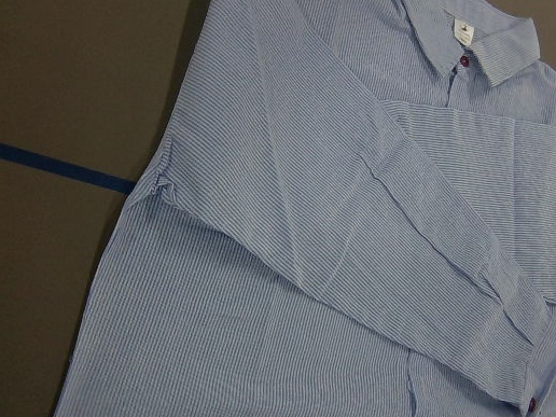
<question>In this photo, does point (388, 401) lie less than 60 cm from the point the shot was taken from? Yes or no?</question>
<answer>Yes</answer>
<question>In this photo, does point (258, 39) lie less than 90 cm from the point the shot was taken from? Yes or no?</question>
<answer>Yes</answer>
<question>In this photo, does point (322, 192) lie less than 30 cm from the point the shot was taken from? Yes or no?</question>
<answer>No</answer>
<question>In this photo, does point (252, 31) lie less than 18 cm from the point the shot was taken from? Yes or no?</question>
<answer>No</answer>
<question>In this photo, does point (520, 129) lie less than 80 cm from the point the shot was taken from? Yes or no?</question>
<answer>Yes</answer>
